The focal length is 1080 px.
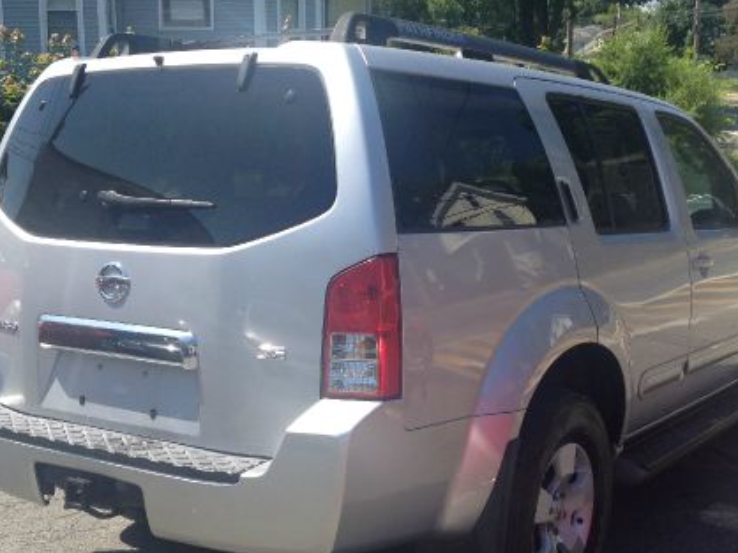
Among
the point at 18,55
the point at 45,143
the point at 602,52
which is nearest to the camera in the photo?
the point at 45,143

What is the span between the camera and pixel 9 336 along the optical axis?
12.2 feet

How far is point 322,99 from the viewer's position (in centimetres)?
327

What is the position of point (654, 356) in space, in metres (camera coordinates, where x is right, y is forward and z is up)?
(1.20, 4.51, -0.33)

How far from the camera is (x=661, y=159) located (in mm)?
4904

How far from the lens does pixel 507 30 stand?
4517 centimetres

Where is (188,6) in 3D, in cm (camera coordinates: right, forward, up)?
(-454, 2725, 678)

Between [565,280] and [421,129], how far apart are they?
0.84 metres

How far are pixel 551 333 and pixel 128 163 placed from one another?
1.53 metres

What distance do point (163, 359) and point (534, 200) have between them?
1.42m

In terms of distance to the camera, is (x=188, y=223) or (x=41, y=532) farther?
(x=41, y=532)

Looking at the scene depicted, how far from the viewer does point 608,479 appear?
4071 mm

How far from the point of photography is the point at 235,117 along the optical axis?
11.3 feet

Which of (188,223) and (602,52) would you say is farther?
(602,52)

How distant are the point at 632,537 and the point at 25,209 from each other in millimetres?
2838

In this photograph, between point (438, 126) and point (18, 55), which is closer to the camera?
point (438, 126)

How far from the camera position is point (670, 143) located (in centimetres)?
510

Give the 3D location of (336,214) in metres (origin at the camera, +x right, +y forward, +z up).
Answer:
(-0.09, 3.15, 0.18)

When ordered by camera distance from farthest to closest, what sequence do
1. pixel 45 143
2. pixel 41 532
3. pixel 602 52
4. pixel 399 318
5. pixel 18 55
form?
pixel 18 55 → pixel 602 52 → pixel 41 532 → pixel 45 143 → pixel 399 318

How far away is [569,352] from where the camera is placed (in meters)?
3.87

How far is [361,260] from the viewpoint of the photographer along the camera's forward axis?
311 centimetres

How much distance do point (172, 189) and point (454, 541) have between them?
143cm

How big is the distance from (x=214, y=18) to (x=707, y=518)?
948 inches
